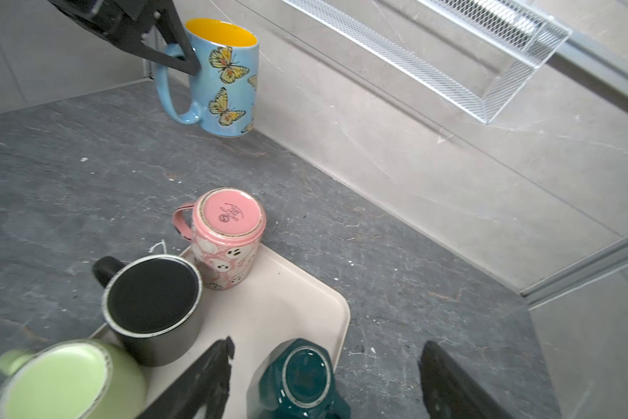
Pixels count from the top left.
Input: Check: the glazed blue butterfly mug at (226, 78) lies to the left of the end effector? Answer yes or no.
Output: yes
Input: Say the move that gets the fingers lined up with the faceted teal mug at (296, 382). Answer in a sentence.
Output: Move 2.5 centimeters to the left and 13.9 centimeters down.
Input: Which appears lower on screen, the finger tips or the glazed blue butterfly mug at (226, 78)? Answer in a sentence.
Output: In the picture, the finger tips appear lower than the glazed blue butterfly mug at (226, 78).
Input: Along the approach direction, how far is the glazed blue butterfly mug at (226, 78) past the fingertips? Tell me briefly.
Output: Around 26.6 centimeters forward.
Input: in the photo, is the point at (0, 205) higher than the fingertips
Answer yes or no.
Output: Yes.
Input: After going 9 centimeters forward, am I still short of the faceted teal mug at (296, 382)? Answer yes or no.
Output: no
